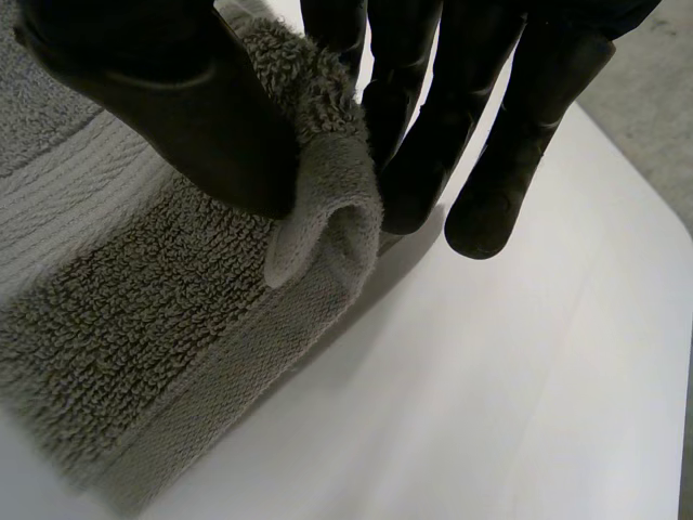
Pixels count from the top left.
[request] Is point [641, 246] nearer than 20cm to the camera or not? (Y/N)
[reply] N
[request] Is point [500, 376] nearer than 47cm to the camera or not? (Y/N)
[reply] Y
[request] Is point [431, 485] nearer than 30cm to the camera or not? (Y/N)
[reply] Y
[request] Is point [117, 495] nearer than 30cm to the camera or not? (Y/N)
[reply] Y
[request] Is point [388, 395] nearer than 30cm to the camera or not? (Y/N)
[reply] Y
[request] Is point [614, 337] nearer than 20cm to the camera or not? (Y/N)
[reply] N
